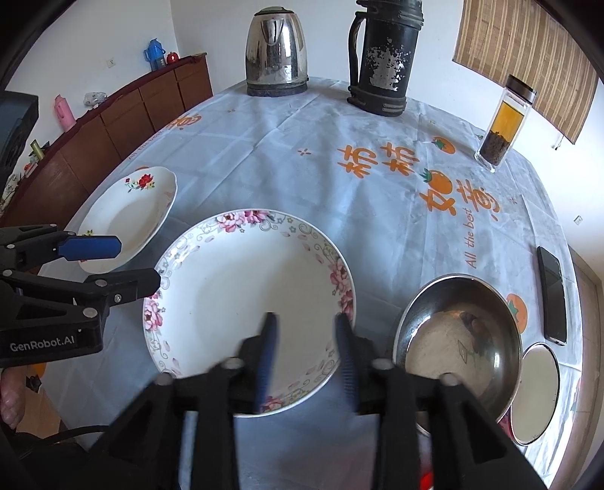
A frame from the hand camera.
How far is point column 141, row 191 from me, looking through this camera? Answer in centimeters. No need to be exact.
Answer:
27 cm
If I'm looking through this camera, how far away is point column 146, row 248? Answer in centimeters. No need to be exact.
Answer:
23 cm
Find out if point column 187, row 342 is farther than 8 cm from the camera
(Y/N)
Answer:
Y
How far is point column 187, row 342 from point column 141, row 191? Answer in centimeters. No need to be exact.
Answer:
24 cm
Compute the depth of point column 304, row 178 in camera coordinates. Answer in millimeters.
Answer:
288 mm
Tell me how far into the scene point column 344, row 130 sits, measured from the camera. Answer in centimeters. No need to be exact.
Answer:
36 cm
